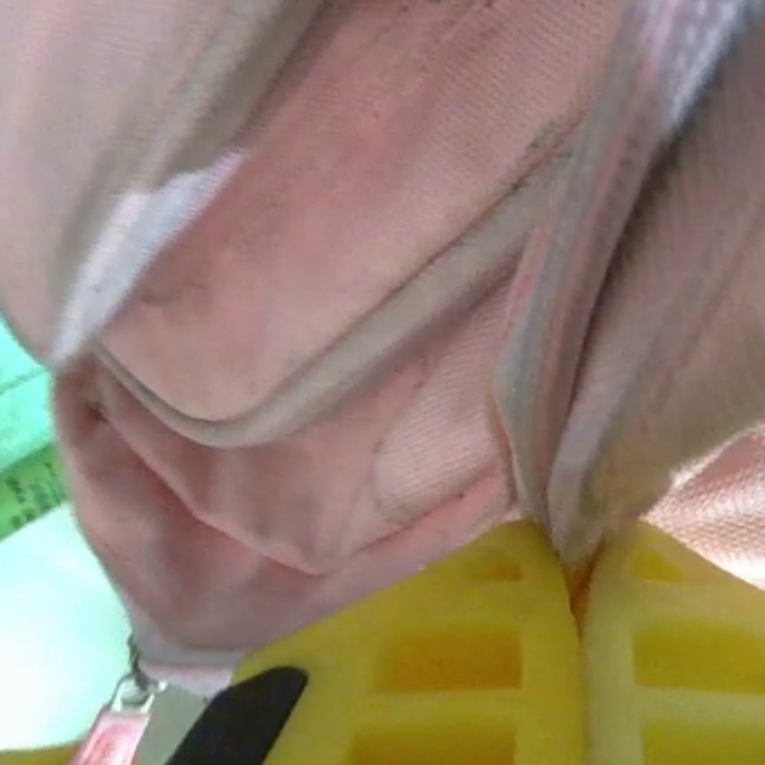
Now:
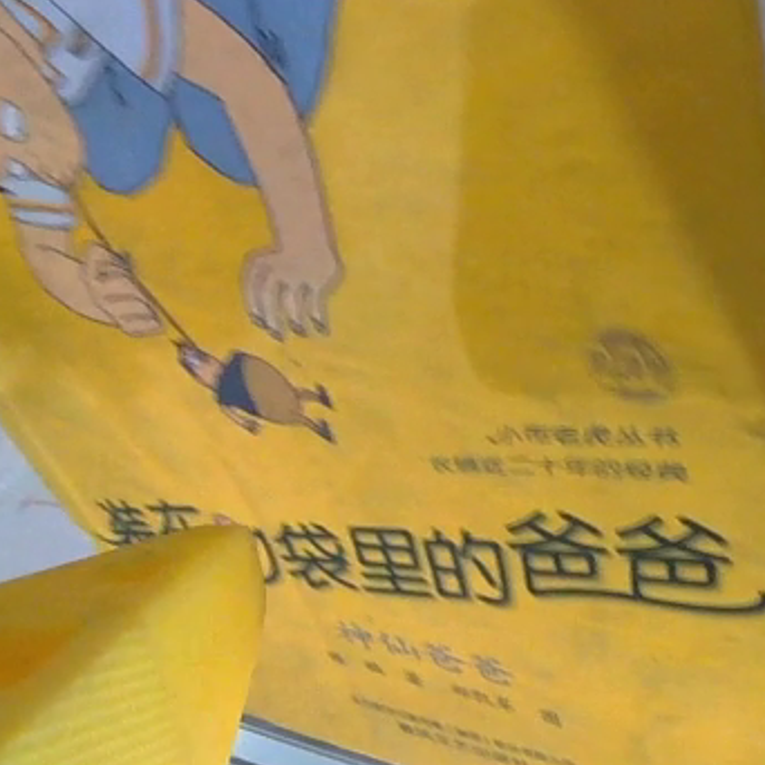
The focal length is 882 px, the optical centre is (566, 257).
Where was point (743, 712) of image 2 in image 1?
out of view
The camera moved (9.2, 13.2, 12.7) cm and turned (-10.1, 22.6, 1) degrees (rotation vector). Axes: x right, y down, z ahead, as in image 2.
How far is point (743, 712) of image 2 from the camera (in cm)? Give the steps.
Match in image 1: out of view, so can't triangulate
Depth by eye ≈ 12.1 cm
